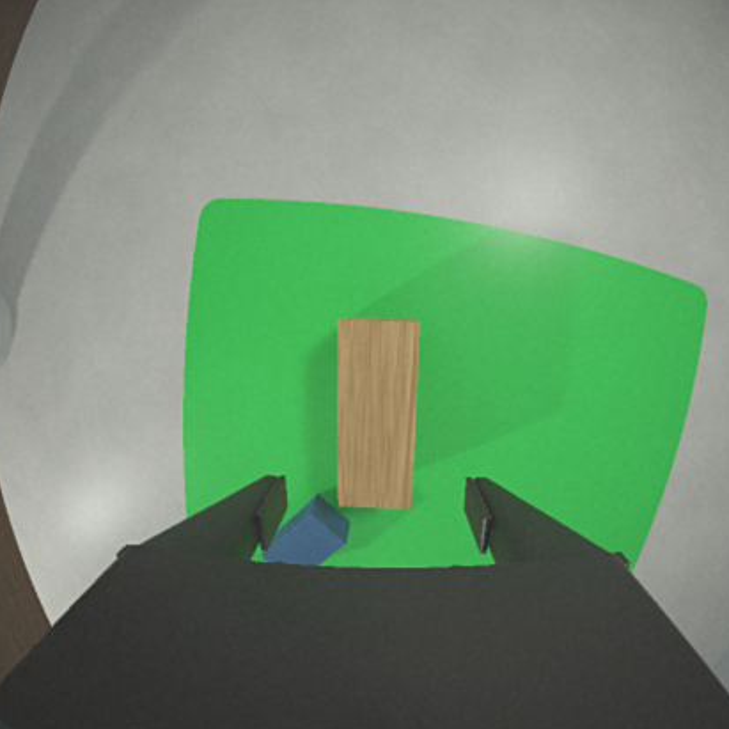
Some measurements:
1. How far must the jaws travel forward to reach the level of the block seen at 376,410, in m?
The block seen at 376,410: 0.107 metres.
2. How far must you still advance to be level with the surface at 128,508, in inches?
6.7 inches along the approach axis.
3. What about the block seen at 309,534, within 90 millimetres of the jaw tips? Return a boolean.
false
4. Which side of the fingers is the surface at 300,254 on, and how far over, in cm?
For the surface at 300,254: 5.8 centimetres to the left.
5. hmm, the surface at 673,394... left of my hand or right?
The answer is right.
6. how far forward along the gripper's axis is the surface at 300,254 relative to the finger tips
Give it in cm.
Roughly 16.5 centimetres ahead of the tips.
